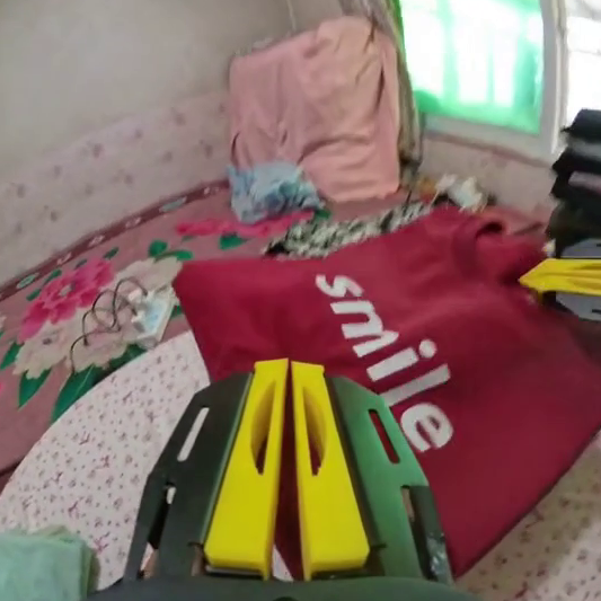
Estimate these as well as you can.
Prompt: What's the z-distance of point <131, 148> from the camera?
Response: I'd say 158.1 cm.

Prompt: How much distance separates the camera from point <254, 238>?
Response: Looks like 113.2 cm.

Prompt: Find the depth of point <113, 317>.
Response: I'd estimate 78.6 cm.

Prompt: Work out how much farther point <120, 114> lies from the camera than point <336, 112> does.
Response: About 27.3 cm further away.

